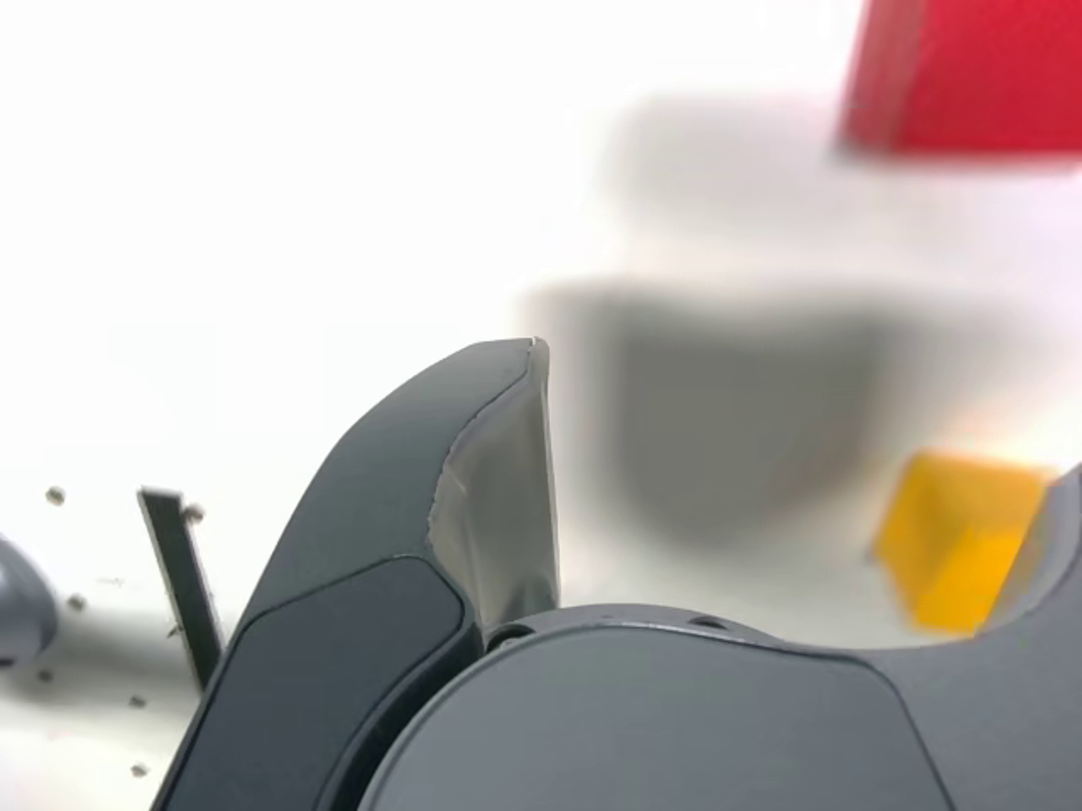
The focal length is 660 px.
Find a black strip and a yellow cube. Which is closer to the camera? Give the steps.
Black strip: pixel (183, 575), depth ≈ 29.5 cm
Yellow cube: pixel (956, 533), depth ≈ 18.8 cm
Compare the depths: 18.8 < 29.5
Closer: yellow cube
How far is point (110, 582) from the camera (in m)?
0.305
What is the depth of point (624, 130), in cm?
18.2
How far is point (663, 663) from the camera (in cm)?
5.7
